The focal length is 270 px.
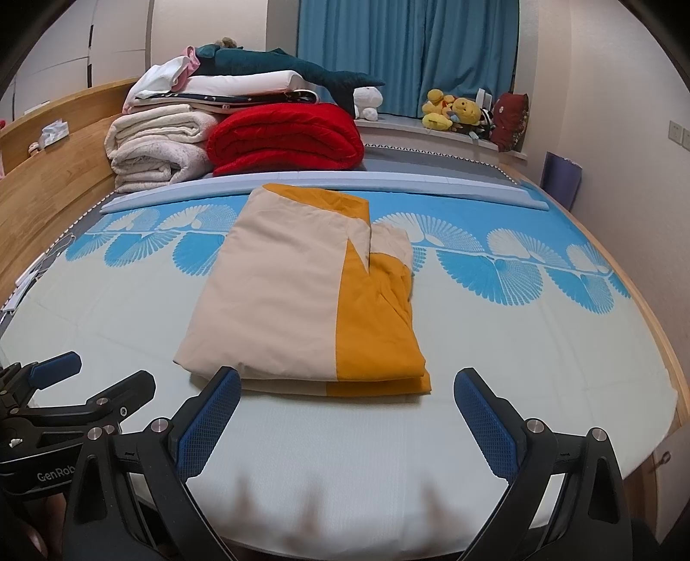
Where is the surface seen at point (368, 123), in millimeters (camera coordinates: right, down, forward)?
(113, -880, 1180)

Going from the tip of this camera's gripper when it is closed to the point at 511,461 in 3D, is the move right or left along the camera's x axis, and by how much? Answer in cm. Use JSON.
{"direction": "right", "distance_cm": 5.3}

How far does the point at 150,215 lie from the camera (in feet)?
2.210

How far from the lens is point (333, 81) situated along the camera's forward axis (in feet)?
2.679

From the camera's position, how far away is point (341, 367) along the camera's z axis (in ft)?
0.832

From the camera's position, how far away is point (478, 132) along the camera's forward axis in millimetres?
1219

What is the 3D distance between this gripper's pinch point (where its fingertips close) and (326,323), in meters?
0.166

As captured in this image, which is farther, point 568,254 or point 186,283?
point 568,254

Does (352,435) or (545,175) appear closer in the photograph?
(352,435)

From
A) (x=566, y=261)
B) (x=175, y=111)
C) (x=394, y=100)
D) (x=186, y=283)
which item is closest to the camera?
(x=186, y=283)

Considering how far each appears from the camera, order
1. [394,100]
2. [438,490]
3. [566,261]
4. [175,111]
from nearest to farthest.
[438,490] < [566,261] < [175,111] < [394,100]

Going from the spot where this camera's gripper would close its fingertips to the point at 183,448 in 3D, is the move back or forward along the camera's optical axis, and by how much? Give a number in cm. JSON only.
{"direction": "back", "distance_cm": 6.7}

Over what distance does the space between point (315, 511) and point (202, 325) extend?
0.798 ft

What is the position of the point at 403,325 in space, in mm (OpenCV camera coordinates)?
(66, 38, 301)

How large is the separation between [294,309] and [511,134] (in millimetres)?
1516

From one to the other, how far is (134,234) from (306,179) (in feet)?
1.879

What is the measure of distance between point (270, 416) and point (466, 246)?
532 millimetres

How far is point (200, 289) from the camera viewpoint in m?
0.429

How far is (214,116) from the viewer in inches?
31.35

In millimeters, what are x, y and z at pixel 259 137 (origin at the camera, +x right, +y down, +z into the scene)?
(-299, -533, 769)

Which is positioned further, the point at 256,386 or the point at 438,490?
the point at 256,386

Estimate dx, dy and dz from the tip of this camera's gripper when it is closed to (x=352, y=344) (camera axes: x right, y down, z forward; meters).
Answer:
(0.005, 0.017, 0.142)

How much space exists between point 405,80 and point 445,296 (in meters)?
1.903

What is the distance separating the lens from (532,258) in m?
0.551

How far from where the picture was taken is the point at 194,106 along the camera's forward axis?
0.734m

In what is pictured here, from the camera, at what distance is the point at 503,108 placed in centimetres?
104.6

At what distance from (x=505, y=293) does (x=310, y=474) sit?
1.486 ft
